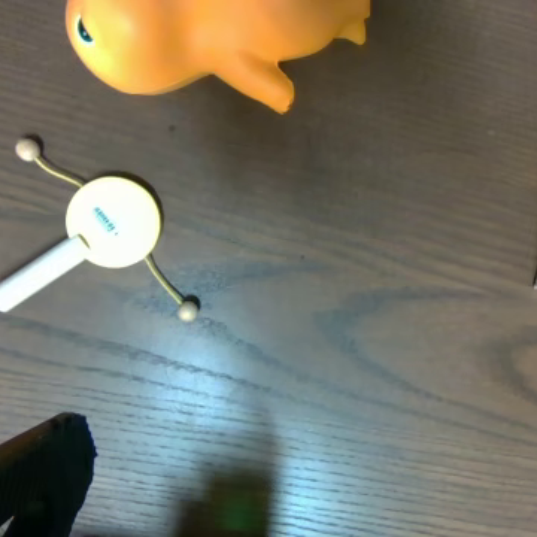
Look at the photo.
Relative to my fingers, the yellow toy is on my left.
The gripper's vertical error to the yellow toy, expressed in its own frame, is 7cm up.
Moving straight along its axis, the tool tip reaches the level of the yellow toy after 16cm.
